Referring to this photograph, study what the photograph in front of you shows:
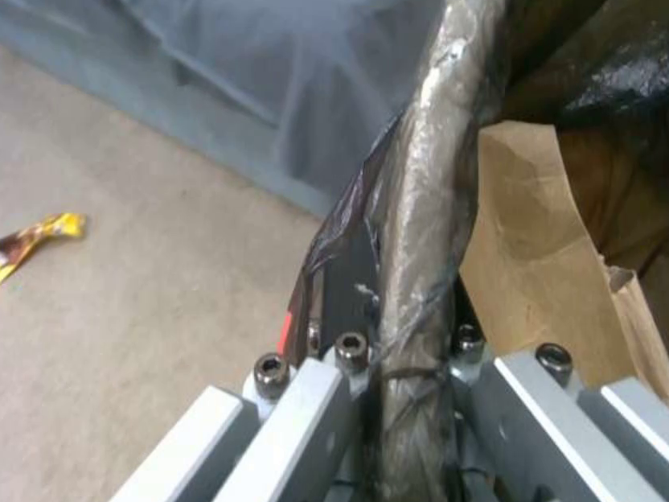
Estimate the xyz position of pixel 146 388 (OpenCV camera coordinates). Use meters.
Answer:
(-0.267, 0.148, 0.554)

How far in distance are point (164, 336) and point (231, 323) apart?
0.11 m

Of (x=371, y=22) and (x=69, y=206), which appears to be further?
(x=69, y=206)

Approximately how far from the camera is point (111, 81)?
86.7 centimetres

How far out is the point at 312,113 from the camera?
471 millimetres

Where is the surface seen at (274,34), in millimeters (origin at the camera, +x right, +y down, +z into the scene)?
(-69, -187, 452)

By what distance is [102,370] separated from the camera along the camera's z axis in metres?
0.58

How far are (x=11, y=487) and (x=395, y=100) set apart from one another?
0.64m

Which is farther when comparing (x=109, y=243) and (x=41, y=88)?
(x=41, y=88)

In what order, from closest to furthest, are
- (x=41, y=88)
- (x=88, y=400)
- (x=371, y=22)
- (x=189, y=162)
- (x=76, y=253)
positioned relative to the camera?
(x=371, y=22) → (x=88, y=400) → (x=76, y=253) → (x=189, y=162) → (x=41, y=88)

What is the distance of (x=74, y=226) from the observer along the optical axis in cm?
71.7

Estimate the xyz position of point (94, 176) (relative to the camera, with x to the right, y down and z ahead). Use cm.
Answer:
(-50.9, -11.8, 82.3)

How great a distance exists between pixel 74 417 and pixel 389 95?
1.830 ft

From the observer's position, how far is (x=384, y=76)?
53.1 cm

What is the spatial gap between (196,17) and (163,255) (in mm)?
325

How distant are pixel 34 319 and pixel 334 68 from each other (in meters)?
0.59

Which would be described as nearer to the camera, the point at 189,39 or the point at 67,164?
the point at 189,39

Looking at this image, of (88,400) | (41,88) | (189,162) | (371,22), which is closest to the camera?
(371,22)

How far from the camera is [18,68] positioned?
3.700 ft

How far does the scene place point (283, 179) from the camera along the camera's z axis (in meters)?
0.68

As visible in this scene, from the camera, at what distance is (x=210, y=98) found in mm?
670

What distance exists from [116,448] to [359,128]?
0.44 metres

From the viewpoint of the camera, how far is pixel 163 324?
610mm
